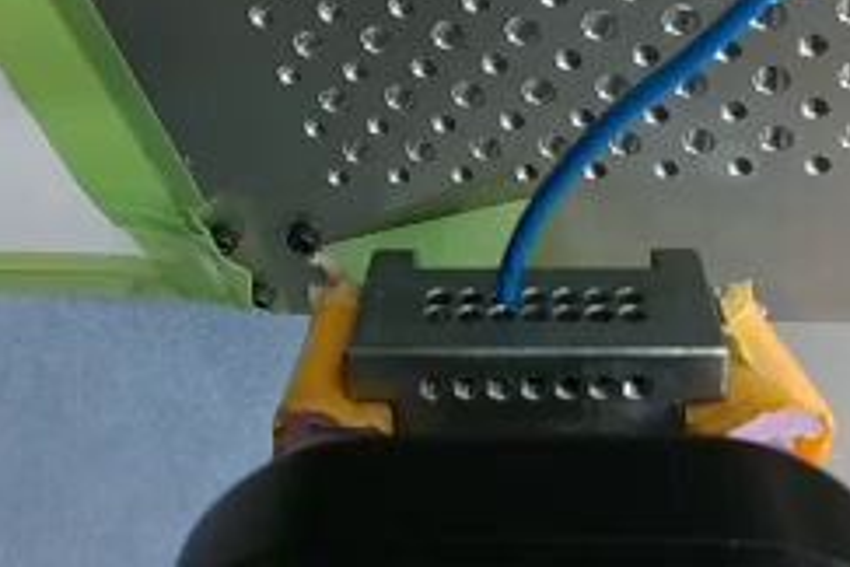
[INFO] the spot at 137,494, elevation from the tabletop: 2 cm
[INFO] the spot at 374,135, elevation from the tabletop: 0 cm
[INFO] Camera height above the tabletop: 21 cm
